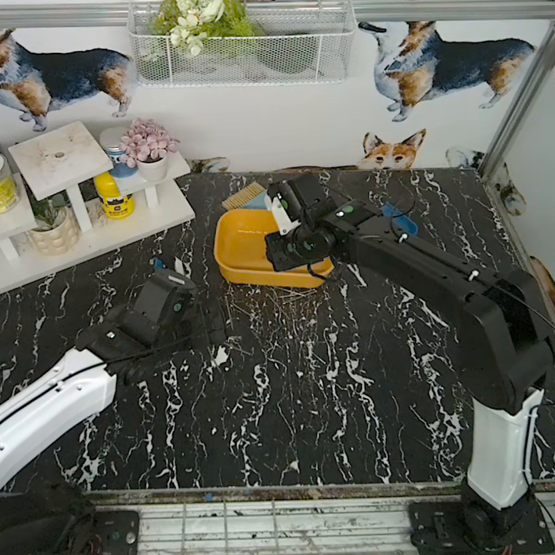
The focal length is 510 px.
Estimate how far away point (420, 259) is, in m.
0.586
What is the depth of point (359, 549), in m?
0.745
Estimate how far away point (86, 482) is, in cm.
80.6
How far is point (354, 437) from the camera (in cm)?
85.0
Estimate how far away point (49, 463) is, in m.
0.829
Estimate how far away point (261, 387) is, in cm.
90.2
